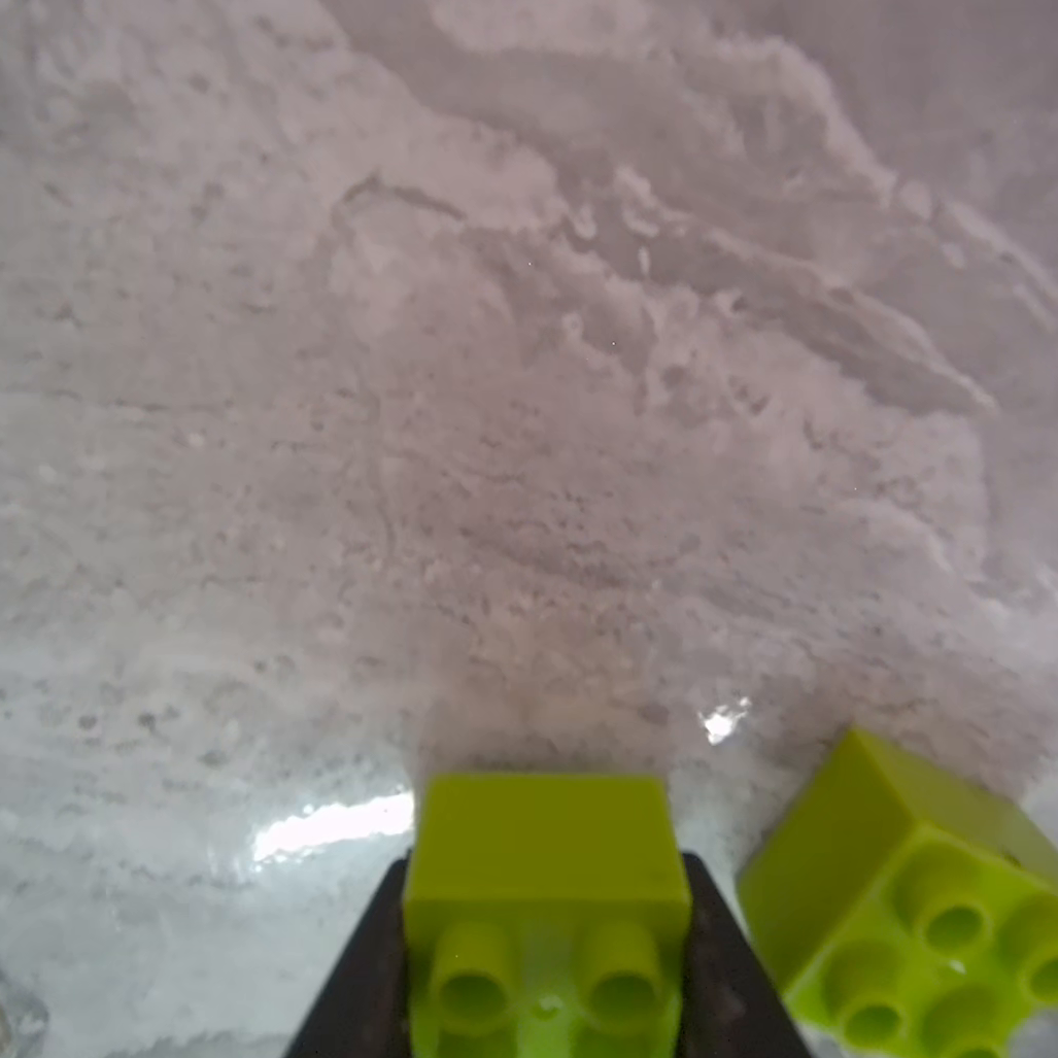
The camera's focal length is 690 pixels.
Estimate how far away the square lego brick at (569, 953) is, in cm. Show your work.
Actual size ≈ 3.2 cm
Edge pixels: (408, 953), (682, 953)
Size in the image = 682 - 408 = 274 px
Depth = focal length × actual size / size in the image = 690 × 3.2 / 274 = 8.1 cm
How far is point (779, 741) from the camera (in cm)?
10.2
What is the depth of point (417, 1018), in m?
0.081
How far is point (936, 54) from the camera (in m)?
0.075
